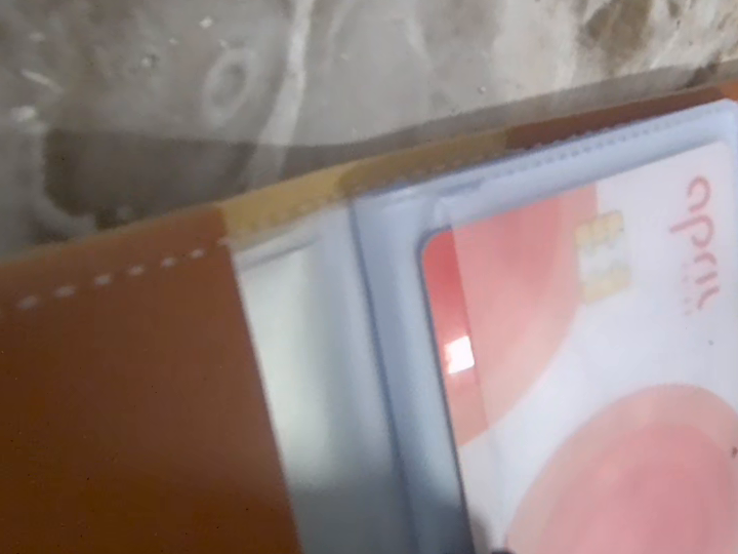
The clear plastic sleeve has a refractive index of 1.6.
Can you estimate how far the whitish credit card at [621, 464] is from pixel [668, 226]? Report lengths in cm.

3cm

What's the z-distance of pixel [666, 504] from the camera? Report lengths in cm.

11cm

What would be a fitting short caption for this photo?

Chip card in a brown wallet

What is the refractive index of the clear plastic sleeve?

The clear plastic sleeve has a refractive index of 1.6.

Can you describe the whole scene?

A brown, stitched wallet or card holder lies open on a grey, marbled surface. A white and red card with a gold chip sits in a clear plastic sleeve inside it. The picture is a blurry close-up.

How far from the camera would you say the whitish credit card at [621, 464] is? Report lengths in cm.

10cm

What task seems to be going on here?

The camera seems to be taking a close look at an open card holder, perhaps to handle it or a card inside.

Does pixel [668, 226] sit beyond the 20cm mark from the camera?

No

